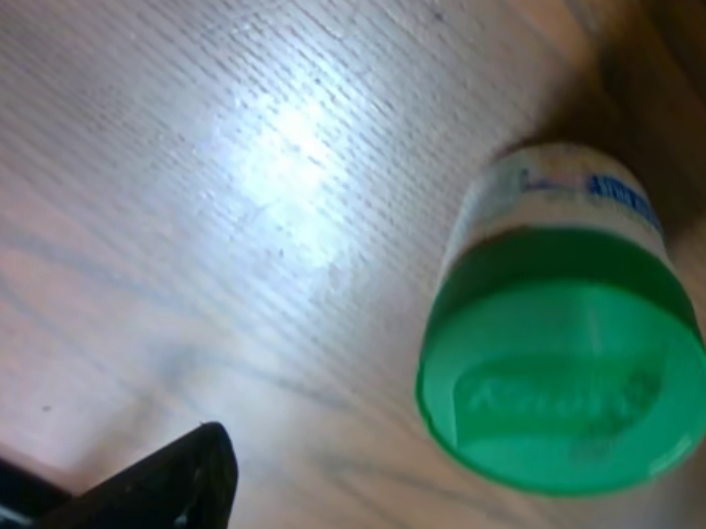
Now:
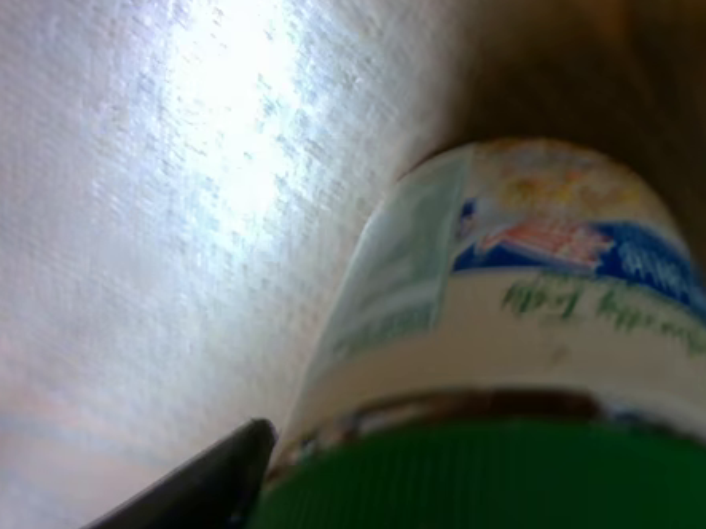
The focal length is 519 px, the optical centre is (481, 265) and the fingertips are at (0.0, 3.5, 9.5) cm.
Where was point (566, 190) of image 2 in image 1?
[573, 163]
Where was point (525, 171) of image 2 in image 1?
[552, 156]
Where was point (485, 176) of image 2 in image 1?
[532, 158]
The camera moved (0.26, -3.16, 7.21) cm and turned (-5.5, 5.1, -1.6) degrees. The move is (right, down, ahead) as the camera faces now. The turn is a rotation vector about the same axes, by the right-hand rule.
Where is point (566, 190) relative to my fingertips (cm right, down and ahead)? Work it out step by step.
In image 1: (573, 163)
Lens distortion: small
With the camera's turn undone = (573, 163) rotated by (5.5, -5.1, 1.6) degrees = (531, 114)
Parallax in y = 114 − 190 = -76 px
Pixels from centre = 114 − 265 = -151 px
Depth = (focal length × move down − pixels from centre × move ahead) ÷ parallax = (519 × (-3.16) − (-151) × 7.21) ÷ (-76) = (-1640.04 − (-1088.71)) ÷ (-76) = -551.33 ÷ (-76) = 7.3 cm
Right of the camera = (x − centre x) × depth ÷ focal length = (566 − 481) × 7.3 ÷ 519 = 1.2 cm
Down from the camera = (y − centre y) × depth ÷ focal length = (190 − 265) × 7.3 ÷ 519 = -1.1 cm
From the fingertips = (right, down, depth) − fingertips = (1.2, -1.1, 7.3) − (0.0, 3.5, 9.5) = (1.2, -4.6, -2.2) cm
If I closed now, would that point be between the fingertips? no
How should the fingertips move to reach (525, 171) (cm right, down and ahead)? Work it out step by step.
In image 1: (552, 156)
Lens distortion: small
With the camera's turn undone = (552, 156) rotated by (5.5, -5.1, 1.6) degrees = (510, 105)
Parallax in y = 105 − 171 = -66 px
Pixels from centre = 105 − 265 = -160 px
Depth = (focal length × move down − pixels from centre × move ahead) ÷ parallax = (519 × (-3.16) − (-160) × 7.21) ÷ (-66) = (-1640.04 − (-1153.6)) ÷ (-66) = -486.44 ÷ (-66) = 7.4 cm
Right of the camera = (x − centre x) × depth ÷ focal length = (525 − 481) × 7.4 ÷ 519 = 0.6 cm
Down from the camera = (y − centre y) × depth ÷ focal length = (171 − 265) × 7.4 ÷ 519 = -1.3 cm
From the fingertips = (right, down, depth) − fingertips = (0.6, -1.3, 7.4) − (0.0, 3.5, 9.5) = (0.6, -4.8, -2.1) cm
If I closed now, would that point be between the fingertips? no
